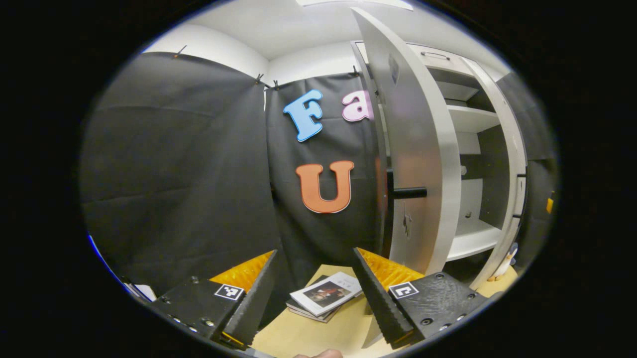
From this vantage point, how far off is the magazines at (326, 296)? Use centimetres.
The magazines at (326, 296) sits about 48.0 centimeters away.
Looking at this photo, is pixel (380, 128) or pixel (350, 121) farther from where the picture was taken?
Pixel (350, 121).
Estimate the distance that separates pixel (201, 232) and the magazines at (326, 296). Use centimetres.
About 59.9 centimeters apart.
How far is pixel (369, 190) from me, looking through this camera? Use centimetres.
Estimated at 86.7 centimeters.
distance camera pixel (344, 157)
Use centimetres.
Looks like 87.9 centimeters.
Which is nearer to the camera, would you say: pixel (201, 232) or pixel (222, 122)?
Pixel (201, 232) is the nearer one.
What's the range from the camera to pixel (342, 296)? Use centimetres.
46.9 centimeters or so.
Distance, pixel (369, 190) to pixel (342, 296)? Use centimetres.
Roughly 63.9 centimeters.
